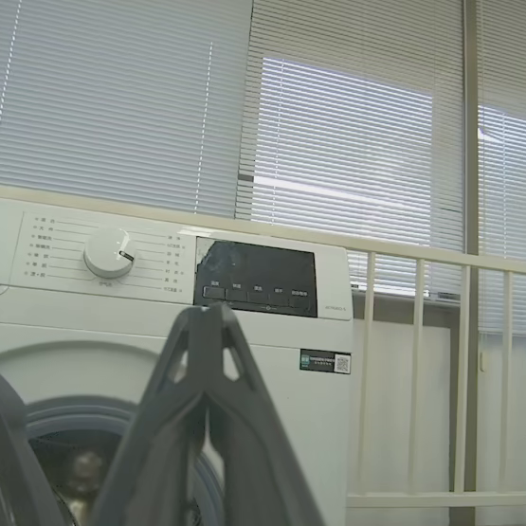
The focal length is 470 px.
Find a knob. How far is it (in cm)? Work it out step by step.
Position in the image: (108, 247)
Endpoints: (83, 253), (134, 253)
Apparent size = 134 - 83 = 51 px
True size ≈ 5.0 cm
Depth = focal length * true size / apparent size = 470 * 5.0 / 51 = 46.1 cm
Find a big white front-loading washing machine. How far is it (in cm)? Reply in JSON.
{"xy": [53, 285], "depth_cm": 46.5}
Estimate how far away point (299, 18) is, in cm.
152.7
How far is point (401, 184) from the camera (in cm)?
153.2
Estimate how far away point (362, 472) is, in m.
1.329
